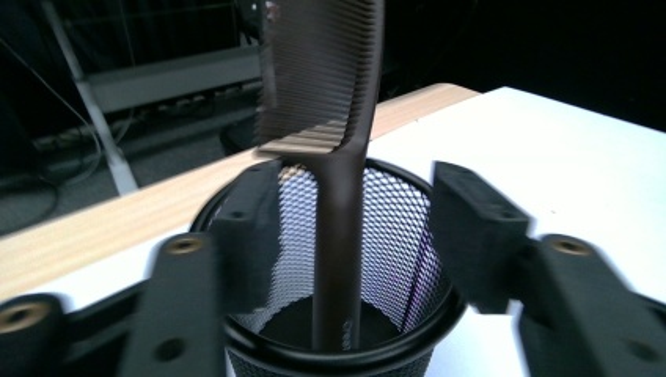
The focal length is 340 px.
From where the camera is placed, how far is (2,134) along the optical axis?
3.687ft

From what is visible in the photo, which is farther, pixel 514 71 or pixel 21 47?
pixel 21 47

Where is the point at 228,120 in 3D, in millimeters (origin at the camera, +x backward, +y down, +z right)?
(-1799, -362, -553)

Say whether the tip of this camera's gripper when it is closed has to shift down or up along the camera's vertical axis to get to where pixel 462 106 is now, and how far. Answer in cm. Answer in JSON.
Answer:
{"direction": "up", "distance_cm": 10.6}

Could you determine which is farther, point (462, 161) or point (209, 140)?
point (209, 140)

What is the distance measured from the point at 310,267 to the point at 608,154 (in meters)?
0.334

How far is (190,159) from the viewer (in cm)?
149.1

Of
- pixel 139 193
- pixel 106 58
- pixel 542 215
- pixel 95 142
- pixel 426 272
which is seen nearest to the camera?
pixel 426 272

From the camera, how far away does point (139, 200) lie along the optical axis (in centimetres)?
30.4

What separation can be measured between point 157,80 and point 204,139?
0.345 metres

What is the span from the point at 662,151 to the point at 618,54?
0.545 m

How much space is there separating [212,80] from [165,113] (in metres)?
0.504

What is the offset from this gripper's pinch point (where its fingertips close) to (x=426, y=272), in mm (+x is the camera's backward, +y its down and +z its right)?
(-19, 30, 26)

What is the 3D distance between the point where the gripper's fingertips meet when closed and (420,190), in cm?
2.7

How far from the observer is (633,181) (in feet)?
0.990

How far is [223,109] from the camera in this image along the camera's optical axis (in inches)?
74.89

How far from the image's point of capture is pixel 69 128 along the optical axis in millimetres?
1444

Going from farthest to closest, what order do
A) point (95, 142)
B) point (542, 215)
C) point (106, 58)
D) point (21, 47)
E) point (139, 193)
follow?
point (95, 142), point (106, 58), point (21, 47), point (139, 193), point (542, 215)

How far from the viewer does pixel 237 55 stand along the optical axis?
59.85 inches

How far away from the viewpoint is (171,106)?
187.4 centimetres

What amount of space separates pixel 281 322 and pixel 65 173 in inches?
64.47

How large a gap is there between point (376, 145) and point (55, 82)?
1.538m

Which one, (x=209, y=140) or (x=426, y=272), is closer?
(x=426, y=272)

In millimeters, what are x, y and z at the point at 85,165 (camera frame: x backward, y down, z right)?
(-1451, -99, -1063)

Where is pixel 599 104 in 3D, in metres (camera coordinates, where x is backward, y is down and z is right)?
(-0.796, -0.198, 0.626)

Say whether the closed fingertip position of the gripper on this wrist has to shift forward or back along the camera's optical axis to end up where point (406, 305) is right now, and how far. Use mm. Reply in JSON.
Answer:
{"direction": "forward", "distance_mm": 46}

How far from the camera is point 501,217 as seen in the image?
0.233 feet
